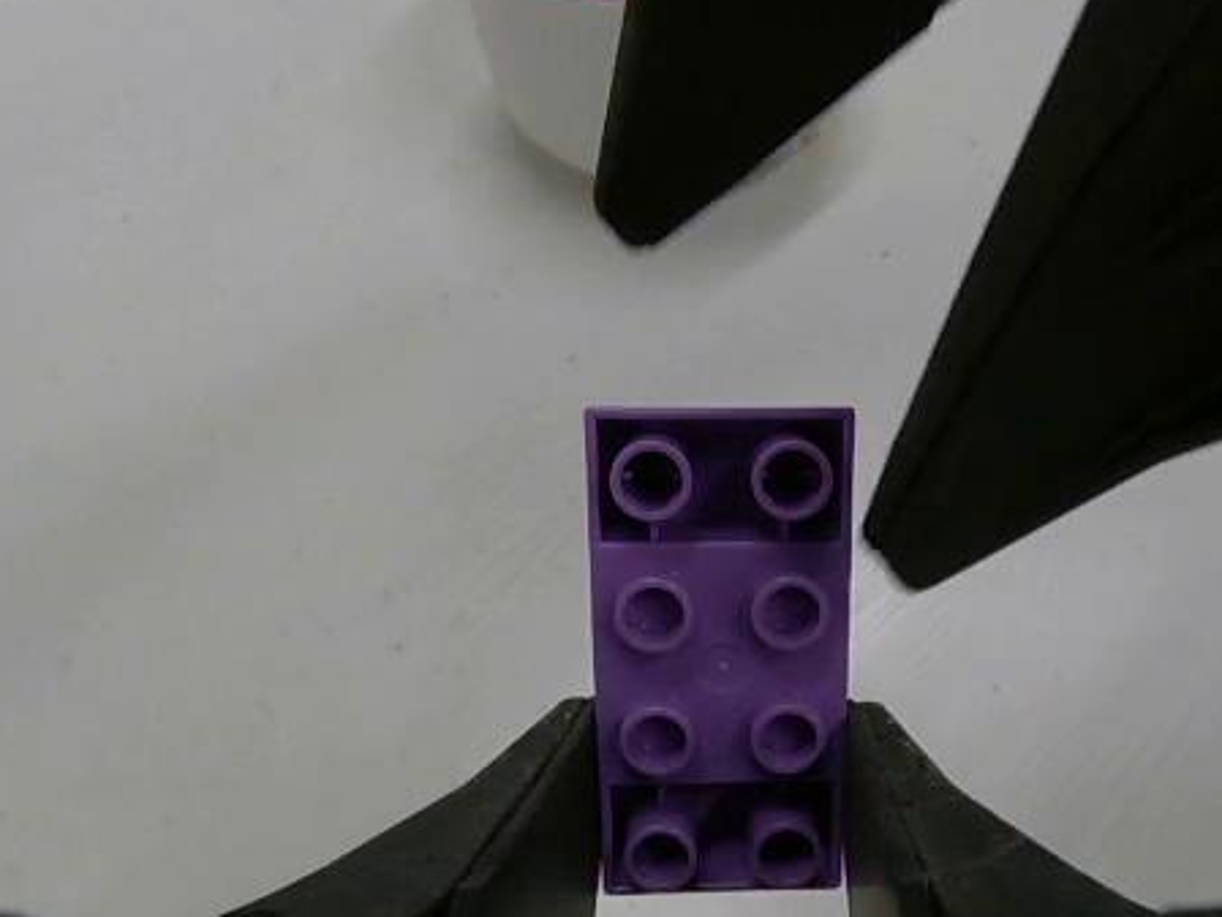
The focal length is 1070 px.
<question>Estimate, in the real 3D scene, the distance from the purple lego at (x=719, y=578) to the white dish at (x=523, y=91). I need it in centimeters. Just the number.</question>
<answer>32.7</answer>
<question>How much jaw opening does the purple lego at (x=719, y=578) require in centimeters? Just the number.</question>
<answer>3.2</answer>
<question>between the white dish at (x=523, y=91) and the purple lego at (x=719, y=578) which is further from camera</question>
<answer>white dish</answer>
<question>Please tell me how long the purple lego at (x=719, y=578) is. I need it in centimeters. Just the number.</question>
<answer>6.3</answer>
